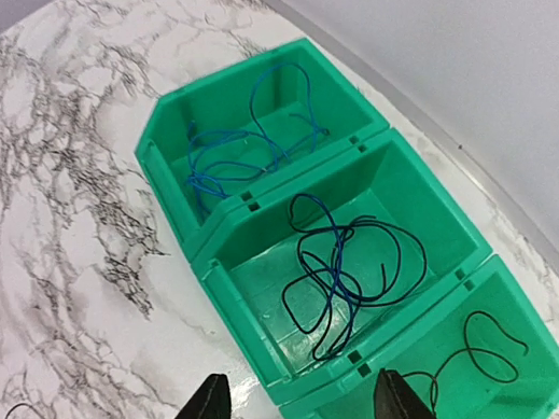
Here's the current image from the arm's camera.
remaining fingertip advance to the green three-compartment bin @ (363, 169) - 204 mm
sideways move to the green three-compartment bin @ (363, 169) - 49 mm right
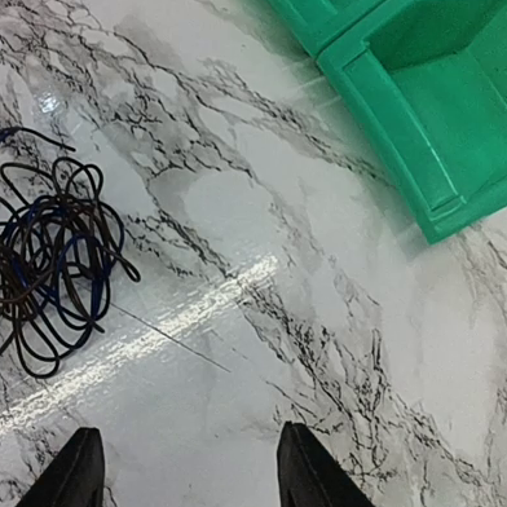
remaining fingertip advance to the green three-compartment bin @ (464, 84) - 233 mm
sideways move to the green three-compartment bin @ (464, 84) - 207 mm right
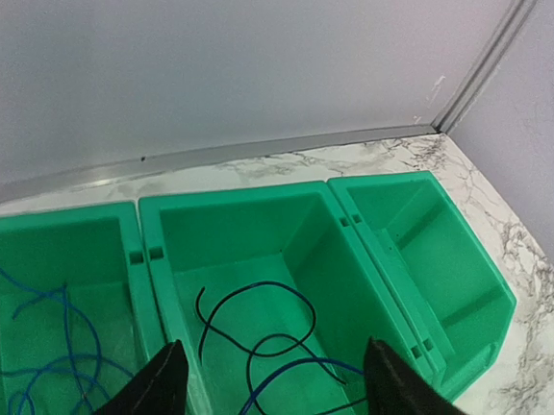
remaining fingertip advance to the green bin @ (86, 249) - 68 mm
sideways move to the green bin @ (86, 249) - 105 mm left
